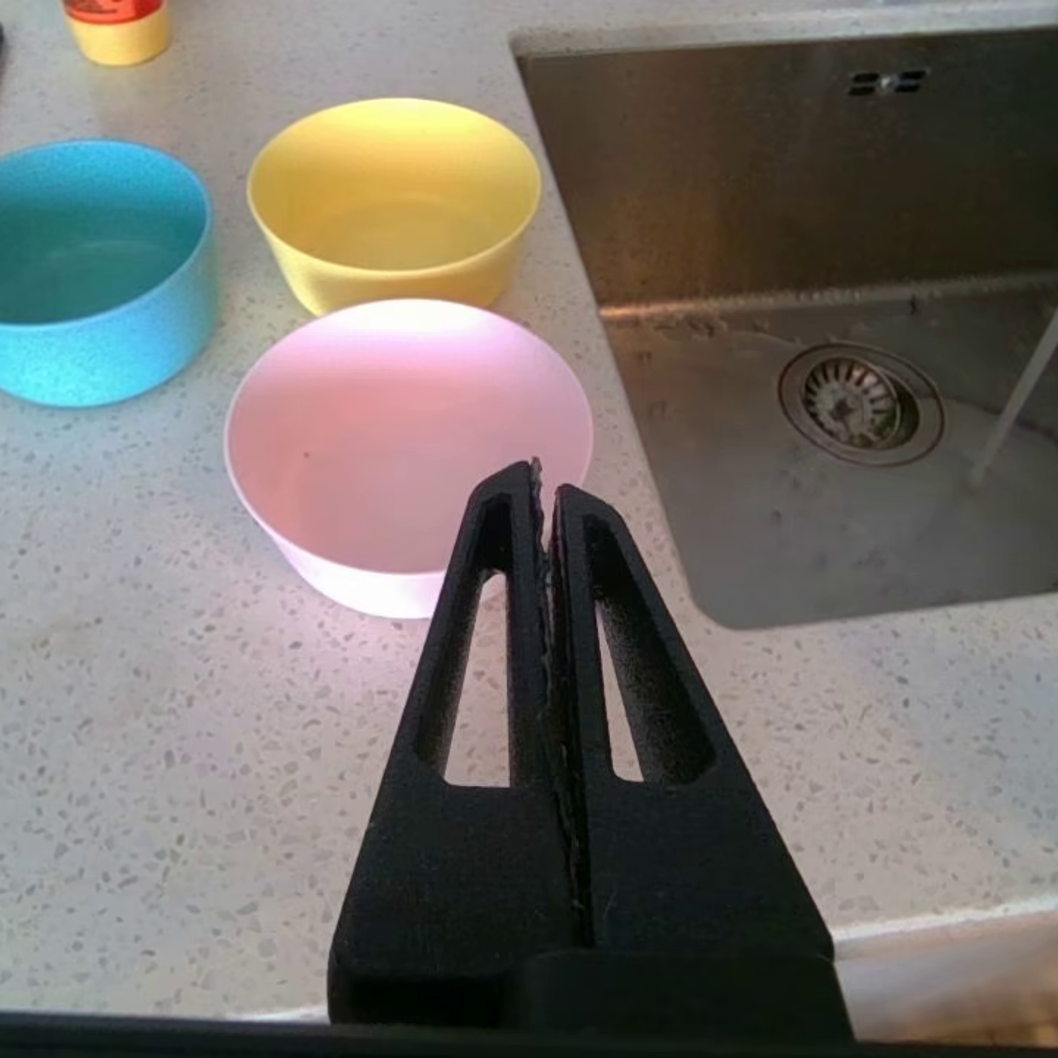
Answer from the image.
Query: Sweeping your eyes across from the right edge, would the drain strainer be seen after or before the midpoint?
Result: before
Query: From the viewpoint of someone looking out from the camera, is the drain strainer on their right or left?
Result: right
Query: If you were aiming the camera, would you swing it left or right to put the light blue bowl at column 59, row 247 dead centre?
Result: left
